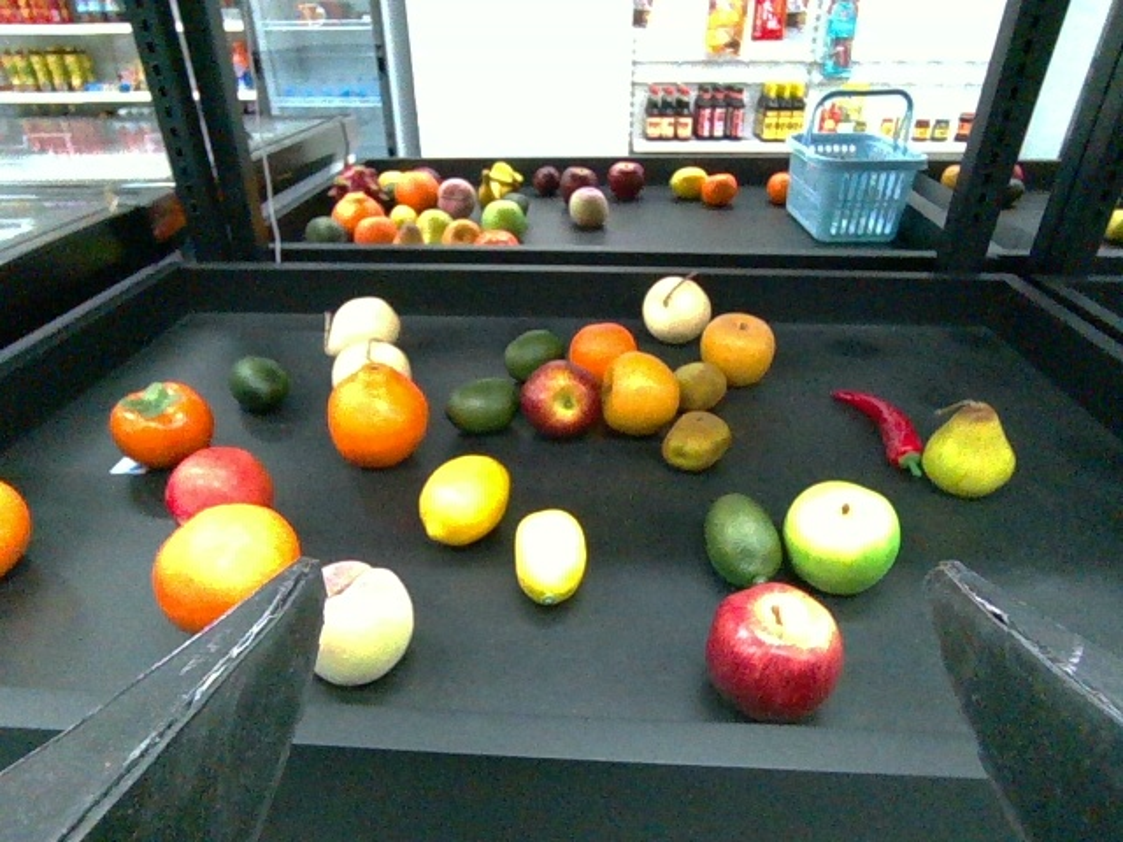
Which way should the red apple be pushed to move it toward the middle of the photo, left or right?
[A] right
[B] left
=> B
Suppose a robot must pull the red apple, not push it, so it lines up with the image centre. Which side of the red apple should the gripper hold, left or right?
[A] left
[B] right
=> A
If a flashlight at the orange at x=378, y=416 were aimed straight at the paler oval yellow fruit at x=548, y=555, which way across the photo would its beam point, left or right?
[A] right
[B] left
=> A
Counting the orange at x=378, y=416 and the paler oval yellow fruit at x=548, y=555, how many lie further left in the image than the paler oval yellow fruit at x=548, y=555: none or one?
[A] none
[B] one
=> B
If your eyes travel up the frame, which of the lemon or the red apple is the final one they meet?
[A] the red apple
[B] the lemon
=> B
